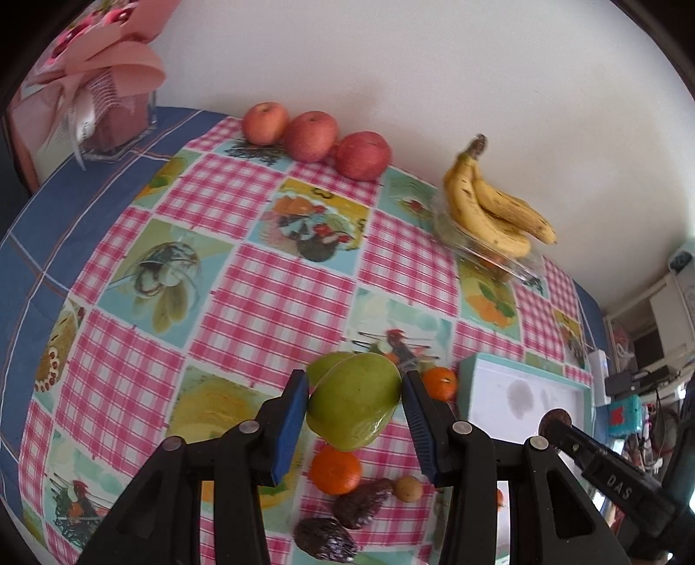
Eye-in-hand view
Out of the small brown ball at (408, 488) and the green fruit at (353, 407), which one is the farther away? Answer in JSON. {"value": "small brown ball"}
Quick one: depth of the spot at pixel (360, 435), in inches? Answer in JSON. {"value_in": 4.1}
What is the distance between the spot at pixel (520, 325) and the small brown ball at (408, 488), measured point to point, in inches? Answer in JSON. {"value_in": 10.3}
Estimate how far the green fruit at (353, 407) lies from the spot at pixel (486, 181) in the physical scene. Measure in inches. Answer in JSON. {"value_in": 16.7}
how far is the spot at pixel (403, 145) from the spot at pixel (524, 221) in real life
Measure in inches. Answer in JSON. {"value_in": 8.5}
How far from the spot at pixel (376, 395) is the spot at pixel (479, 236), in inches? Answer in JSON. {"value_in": 10.0}
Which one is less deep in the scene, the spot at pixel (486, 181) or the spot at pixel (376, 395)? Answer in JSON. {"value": "spot at pixel (376, 395)"}
